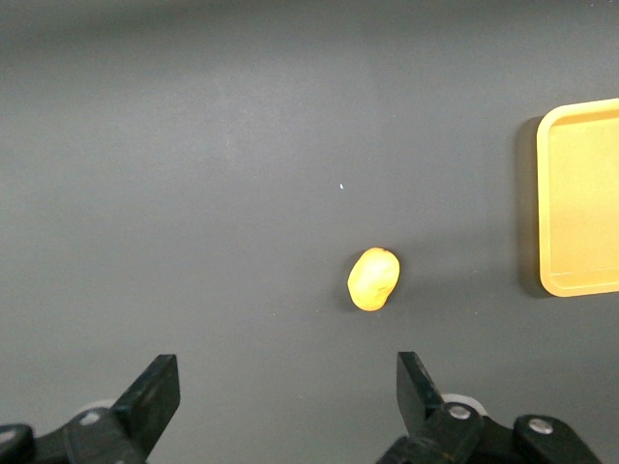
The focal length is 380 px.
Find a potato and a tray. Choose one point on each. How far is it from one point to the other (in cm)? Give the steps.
Potato: pixel (374, 275), depth ≈ 50.6 cm
Tray: pixel (576, 134), depth ≈ 51.0 cm
Gap across the image ≈ 33.9 cm
Depth gap = 51.0 − 50.6 = 0.4 cm
Straight-line distance = √(gap across the image² + depth gap²) = √(33.9² + 0.4²) = 33.9 cm
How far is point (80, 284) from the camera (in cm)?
58.1
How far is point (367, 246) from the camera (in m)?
0.554
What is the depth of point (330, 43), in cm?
50.8
